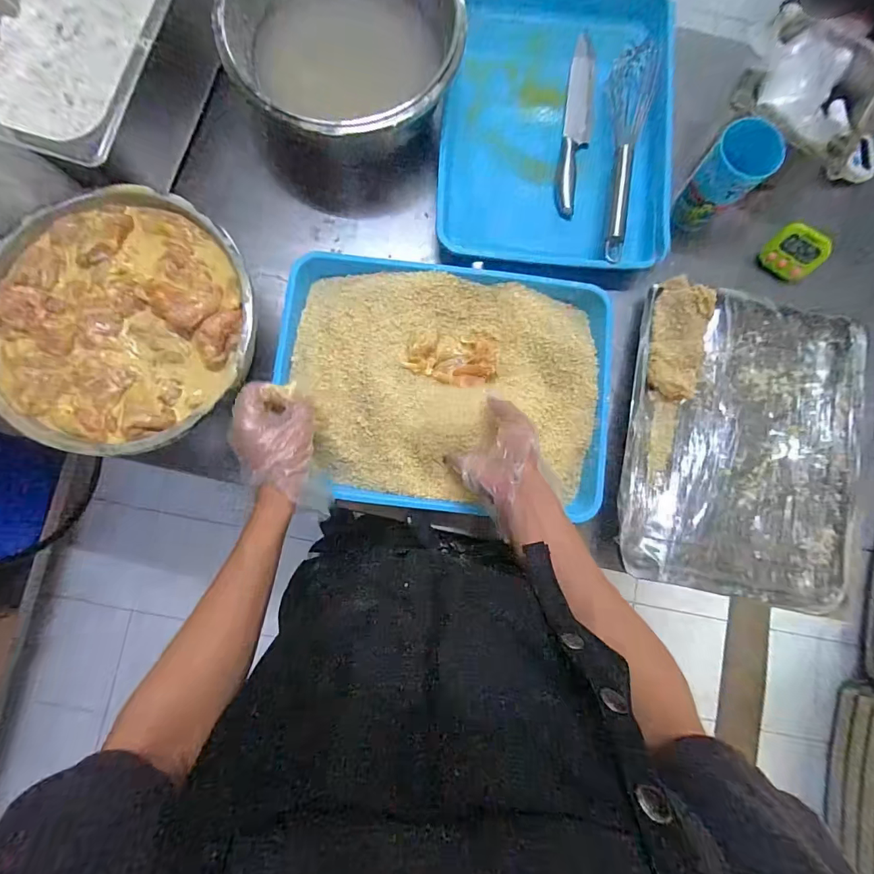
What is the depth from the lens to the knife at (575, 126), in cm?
61.8
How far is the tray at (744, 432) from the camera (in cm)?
54.2
